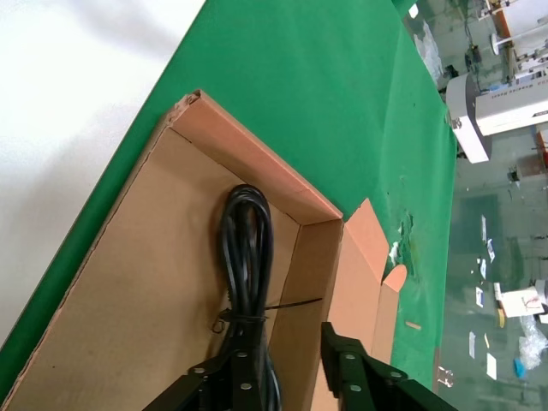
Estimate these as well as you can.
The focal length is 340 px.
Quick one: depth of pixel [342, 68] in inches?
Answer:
Around 17.5 in.
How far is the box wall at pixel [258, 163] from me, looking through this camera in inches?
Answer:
Around 10.6 in.
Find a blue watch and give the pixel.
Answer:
I don't see the blue watch anywhere in the frame.
